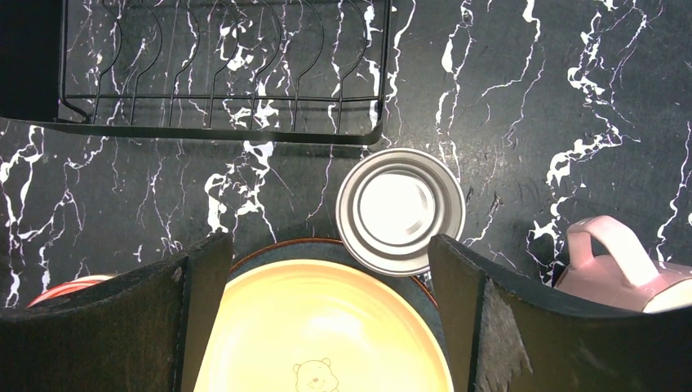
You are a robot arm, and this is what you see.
> If the pink mug at (x=623, y=281) were slid sideways to the farther side edge of the photo, which edge would it reach, right or left?
left
> Which word, right or left, makes 'the pink mug at (x=623, y=281) is not to the ___ of the gripper' true from the camera's view?
left
